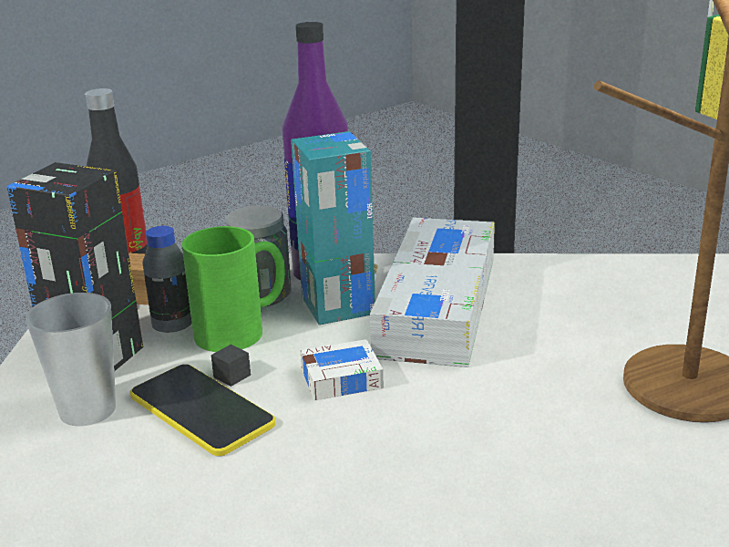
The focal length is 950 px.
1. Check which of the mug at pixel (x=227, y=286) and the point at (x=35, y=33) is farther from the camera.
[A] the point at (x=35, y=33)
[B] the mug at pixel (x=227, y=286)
[A] the point at (x=35, y=33)
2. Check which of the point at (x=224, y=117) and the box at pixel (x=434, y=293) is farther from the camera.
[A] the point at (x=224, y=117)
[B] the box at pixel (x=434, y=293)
[A] the point at (x=224, y=117)
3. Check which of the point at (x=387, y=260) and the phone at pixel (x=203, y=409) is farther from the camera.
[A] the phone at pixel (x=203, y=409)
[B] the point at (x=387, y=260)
[B] the point at (x=387, y=260)
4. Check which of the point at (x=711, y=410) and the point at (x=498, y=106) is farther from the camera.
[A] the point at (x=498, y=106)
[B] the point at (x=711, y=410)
[A] the point at (x=498, y=106)
